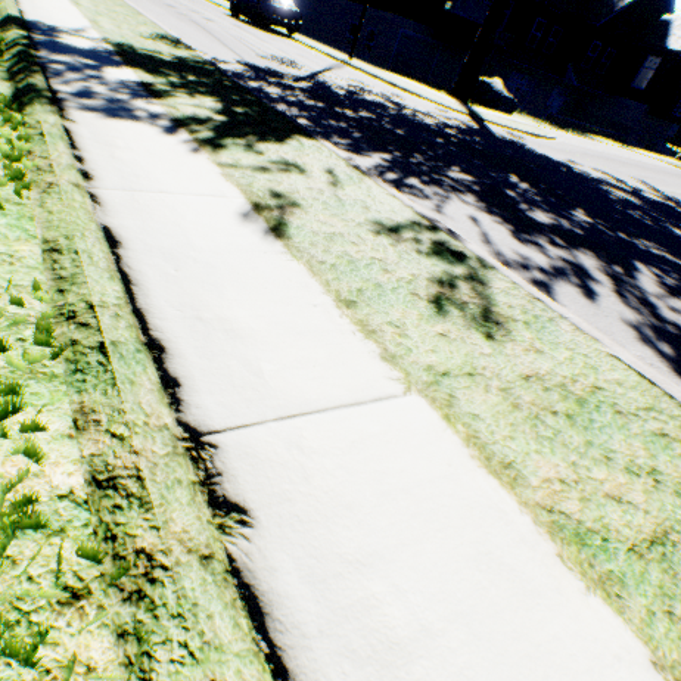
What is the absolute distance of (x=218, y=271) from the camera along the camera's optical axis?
8.87 feet

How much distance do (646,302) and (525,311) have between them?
2.30 m

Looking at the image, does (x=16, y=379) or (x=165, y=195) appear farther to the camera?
(x=165, y=195)

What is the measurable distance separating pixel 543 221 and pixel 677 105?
37.3 m

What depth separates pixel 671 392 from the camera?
333cm

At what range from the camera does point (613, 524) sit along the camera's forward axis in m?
2.13

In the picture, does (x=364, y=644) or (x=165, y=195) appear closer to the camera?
(x=364, y=644)

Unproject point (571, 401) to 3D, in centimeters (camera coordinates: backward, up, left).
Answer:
(-282, -33, -129)

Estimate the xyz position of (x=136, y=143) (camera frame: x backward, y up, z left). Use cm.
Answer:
(-395, 176, 182)

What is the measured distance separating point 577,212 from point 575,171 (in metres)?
5.13

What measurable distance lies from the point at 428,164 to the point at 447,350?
218 inches

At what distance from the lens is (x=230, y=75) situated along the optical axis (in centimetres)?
813

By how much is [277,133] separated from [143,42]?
196 inches

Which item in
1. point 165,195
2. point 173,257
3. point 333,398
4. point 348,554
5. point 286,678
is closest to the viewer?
point 286,678

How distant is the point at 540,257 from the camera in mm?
5291

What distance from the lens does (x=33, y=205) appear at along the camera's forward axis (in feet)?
9.16

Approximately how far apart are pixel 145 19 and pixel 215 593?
45.7 feet

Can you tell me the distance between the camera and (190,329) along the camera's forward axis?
7.25ft

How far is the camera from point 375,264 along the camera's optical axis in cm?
348

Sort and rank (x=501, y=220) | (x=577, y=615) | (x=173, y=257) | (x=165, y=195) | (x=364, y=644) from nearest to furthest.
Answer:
(x=364, y=644), (x=577, y=615), (x=173, y=257), (x=165, y=195), (x=501, y=220)

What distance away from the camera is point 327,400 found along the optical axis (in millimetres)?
2144

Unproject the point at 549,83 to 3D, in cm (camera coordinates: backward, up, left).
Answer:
(-3467, 1894, -1514)

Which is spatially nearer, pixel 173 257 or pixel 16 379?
pixel 16 379
